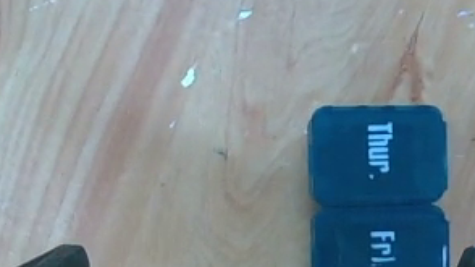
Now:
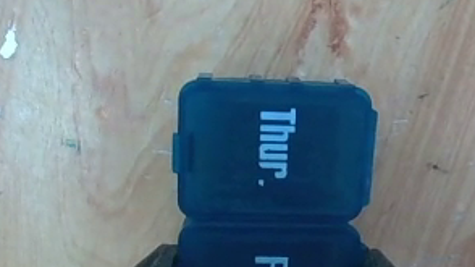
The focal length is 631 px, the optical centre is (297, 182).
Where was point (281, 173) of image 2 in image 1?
[385, 169]
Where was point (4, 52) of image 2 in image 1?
[184, 82]
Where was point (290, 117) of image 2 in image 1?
[388, 128]
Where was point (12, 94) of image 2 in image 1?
[184, 112]
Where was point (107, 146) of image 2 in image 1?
[246, 156]
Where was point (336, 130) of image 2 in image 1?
[423, 141]
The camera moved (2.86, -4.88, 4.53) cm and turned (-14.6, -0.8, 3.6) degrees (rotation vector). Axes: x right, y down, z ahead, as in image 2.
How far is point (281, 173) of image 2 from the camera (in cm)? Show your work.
Match in image 1: (385, 169)
Lens distortion: small
With the camera's turn undone = (385, 169) rotated by (14.6, 0.8, -3.6) degrees = (392, -3)
Disparity in y = -3 − 173 = -176 px
Pixels from centre = -3 − 182 = -185 px
Depth = (focal length × move down − pixels from centre × move ahead) ÷ disparity = (631 × (-4.88) − (-185) × 4.53) ÷ (-176) = (-3079.28 − (-838.05)) ÷ (-176) = -2241.23 ÷ (-176) = 12.7 cm
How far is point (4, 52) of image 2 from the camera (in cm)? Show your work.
Match in image 1: (184, 82)
Lens distortion: small
With the camera's turn undone = (184, 82) rotated by (14.6, 0.8, -3.6) degrees = (173, -85)
Disparity in x = 173 − 4 = 169 px
Pixels from centre = 173 − 297 = -124 px
Depth = (focal length × move right − pixels from centre × move ahead) ÷ disparity = (631 × 2.86 − (-124) × 4.53) ÷ 169 = (1804.66 − (-561.72)) ÷ 169 = 2366.38 ÷ 169 = 14.0 cm
